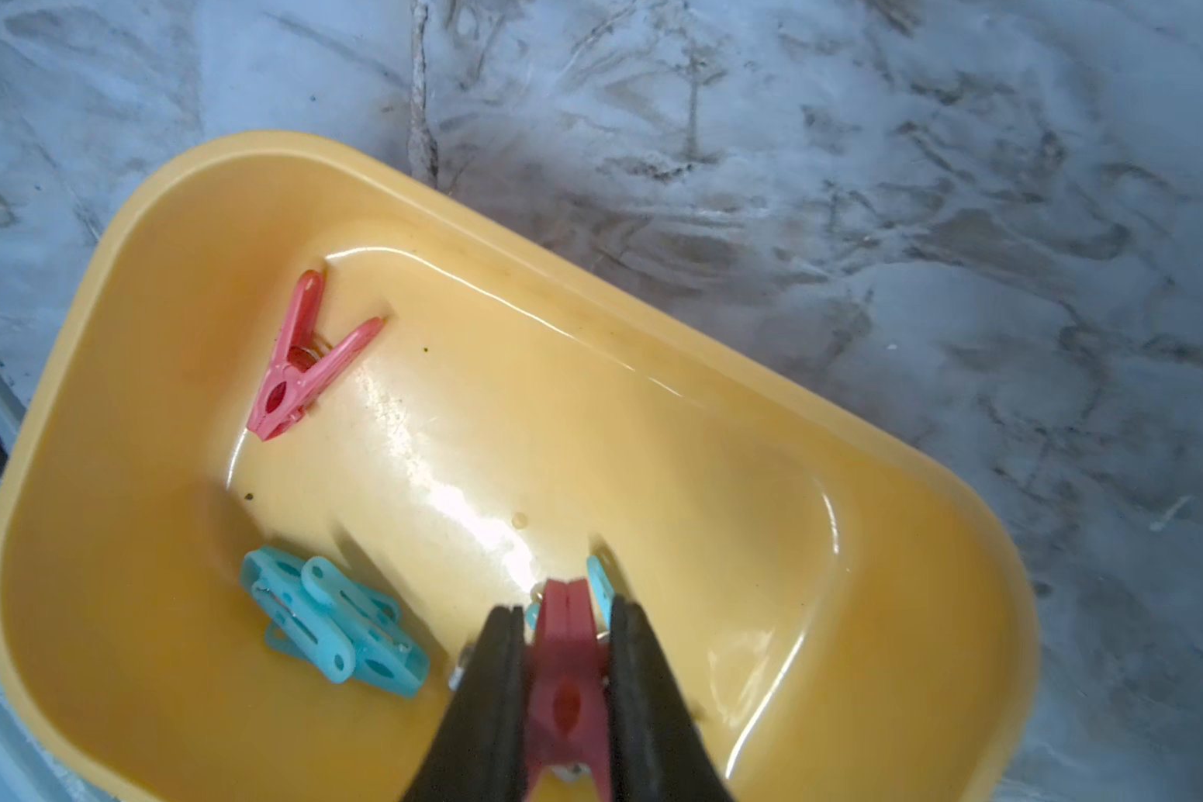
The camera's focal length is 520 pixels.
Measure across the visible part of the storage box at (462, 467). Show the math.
Actual size ≈ 22.6 cm
Opposite edges: (8, 467), (942, 467)
Size in the image = 942 − 8 = 934 px
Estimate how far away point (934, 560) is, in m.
0.146
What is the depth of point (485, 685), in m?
0.073
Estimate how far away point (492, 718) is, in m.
0.068
